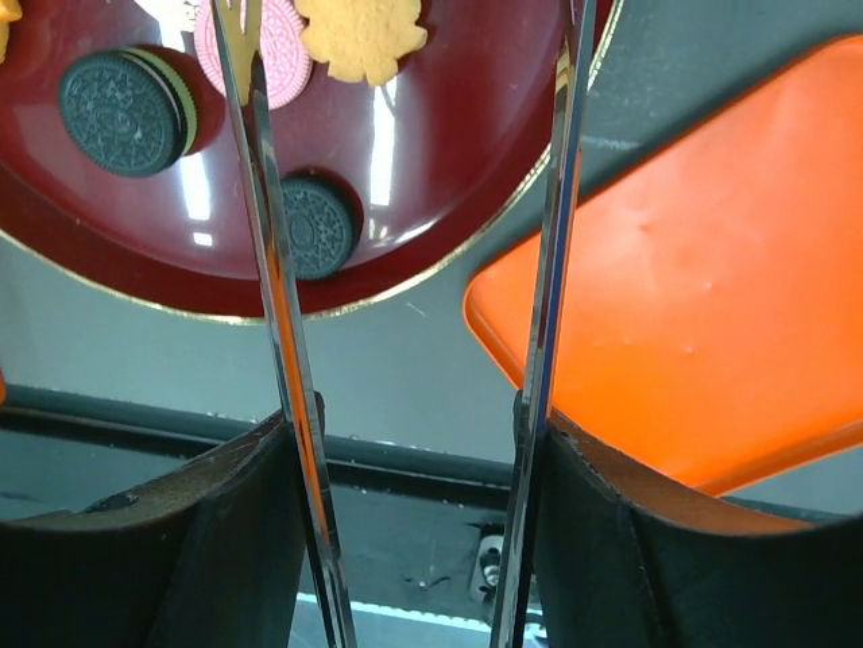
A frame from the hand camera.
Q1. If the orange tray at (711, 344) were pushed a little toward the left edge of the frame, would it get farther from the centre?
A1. no

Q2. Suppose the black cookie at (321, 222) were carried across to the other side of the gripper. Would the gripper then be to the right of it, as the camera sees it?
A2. no

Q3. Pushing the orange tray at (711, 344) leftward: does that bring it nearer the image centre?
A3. yes

